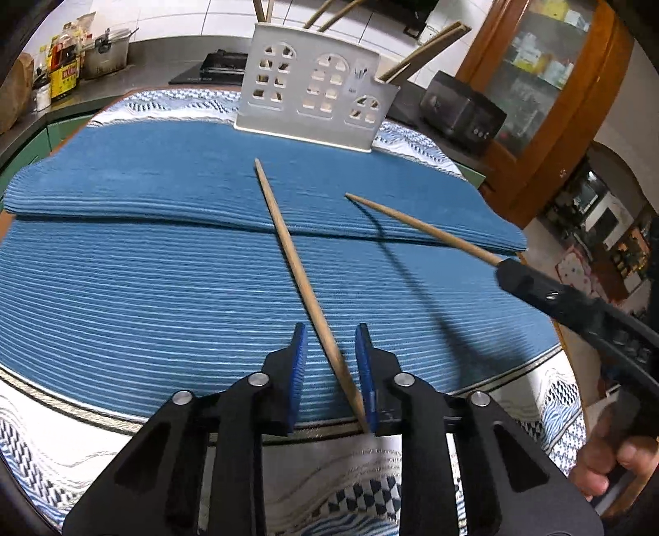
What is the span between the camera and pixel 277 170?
23.4 cm

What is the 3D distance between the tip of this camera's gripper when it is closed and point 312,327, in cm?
2.7

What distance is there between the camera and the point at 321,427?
118 millimetres

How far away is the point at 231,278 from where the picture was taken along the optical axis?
156mm

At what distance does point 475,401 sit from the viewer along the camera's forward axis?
6.3 centimetres

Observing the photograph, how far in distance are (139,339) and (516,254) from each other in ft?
1.52

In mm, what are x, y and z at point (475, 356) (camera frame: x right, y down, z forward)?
(120, 75, 179)

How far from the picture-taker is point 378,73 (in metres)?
0.24

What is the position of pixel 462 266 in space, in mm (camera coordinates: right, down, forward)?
(141, 0, 249)

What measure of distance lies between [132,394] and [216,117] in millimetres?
332

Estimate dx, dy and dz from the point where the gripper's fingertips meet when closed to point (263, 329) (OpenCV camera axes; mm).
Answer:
(-40, 2, 13)

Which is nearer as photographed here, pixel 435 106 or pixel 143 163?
pixel 143 163

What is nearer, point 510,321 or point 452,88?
point 510,321

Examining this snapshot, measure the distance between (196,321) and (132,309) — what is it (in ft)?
0.15

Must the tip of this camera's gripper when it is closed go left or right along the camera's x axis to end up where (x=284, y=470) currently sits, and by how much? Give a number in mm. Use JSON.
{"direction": "left", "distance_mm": 24}

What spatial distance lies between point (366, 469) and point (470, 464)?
85 mm

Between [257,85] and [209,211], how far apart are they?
6.94 inches

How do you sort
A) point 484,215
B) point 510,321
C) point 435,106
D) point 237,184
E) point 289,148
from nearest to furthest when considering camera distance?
point 237,184
point 510,321
point 289,148
point 484,215
point 435,106

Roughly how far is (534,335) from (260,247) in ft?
1.02

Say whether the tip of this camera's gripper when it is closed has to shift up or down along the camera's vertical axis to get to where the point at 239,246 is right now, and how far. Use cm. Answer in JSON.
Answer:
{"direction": "up", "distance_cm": 4.9}

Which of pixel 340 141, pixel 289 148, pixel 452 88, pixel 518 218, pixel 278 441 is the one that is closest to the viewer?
pixel 278 441

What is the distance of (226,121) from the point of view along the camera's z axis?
0.908 ft

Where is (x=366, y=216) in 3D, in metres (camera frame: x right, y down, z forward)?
(0.032, -0.046, 0.228)

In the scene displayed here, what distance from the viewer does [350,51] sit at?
20.5cm

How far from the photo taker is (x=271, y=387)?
75mm

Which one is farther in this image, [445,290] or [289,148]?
[289,148]

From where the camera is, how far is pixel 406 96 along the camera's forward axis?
97.3 cm
